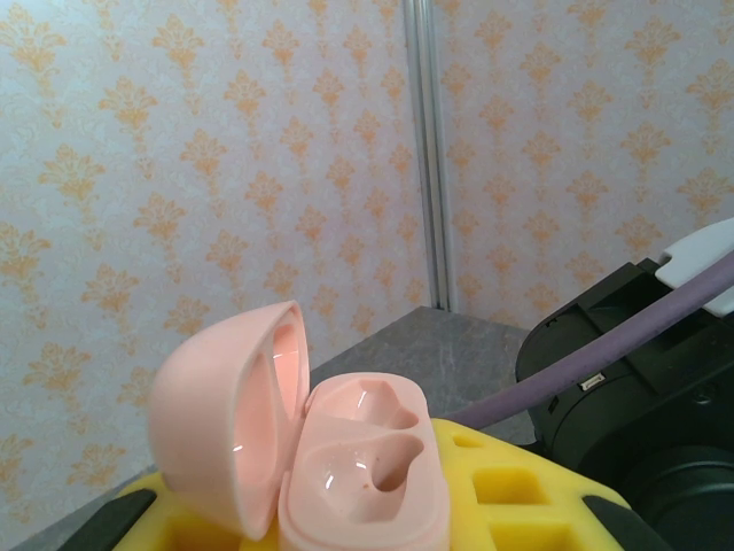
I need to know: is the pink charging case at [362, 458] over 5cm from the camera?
yes
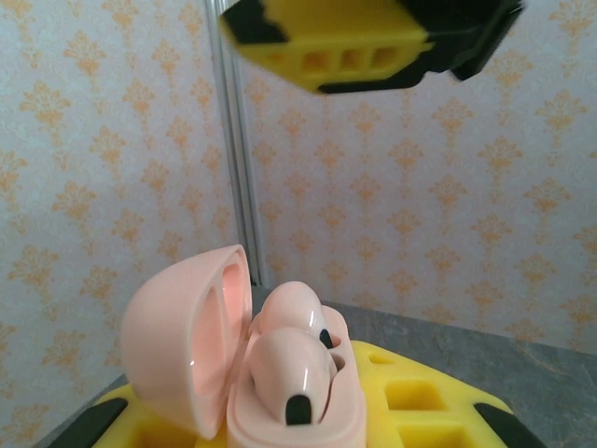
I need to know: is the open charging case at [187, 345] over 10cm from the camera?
no
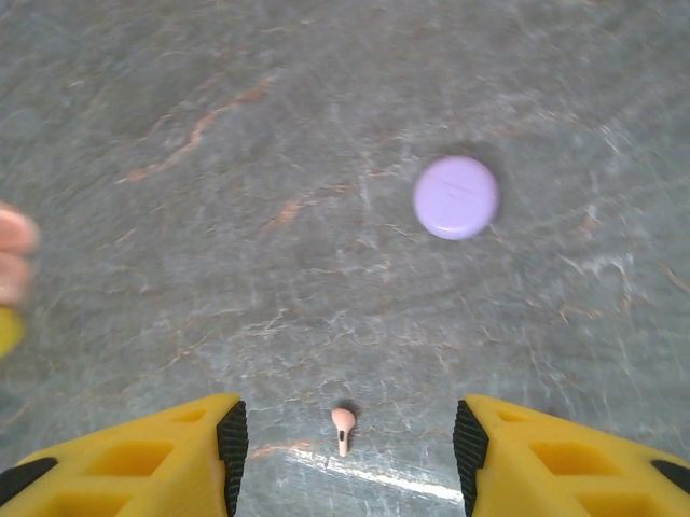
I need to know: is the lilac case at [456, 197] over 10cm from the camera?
yes
